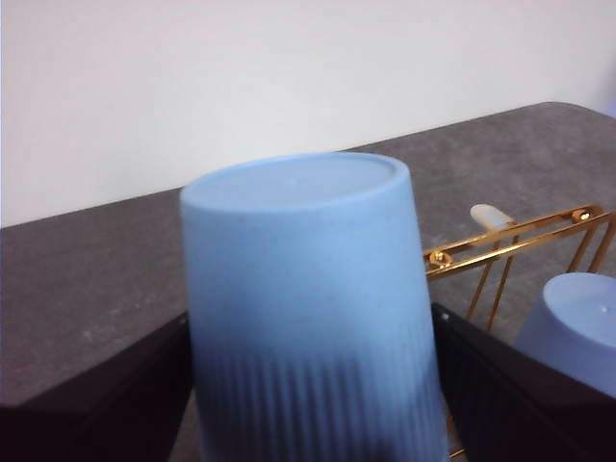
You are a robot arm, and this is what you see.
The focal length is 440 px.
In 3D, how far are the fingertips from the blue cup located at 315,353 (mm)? From the end effector fingertips to the blue cup located at 315,353 it is 42 millimetres.
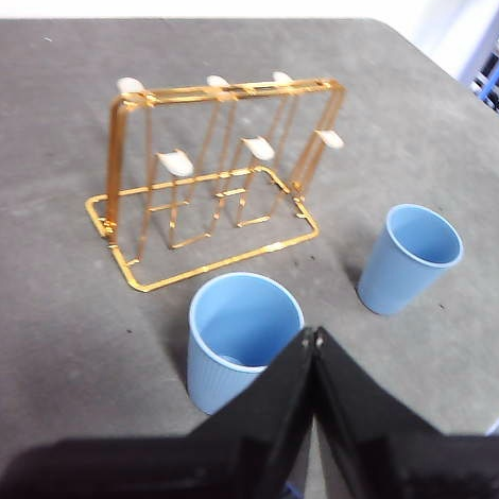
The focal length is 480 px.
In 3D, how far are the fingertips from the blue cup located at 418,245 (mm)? From the end effector fingertips to the blue cup located at 418,245 it is 390 millimetres.
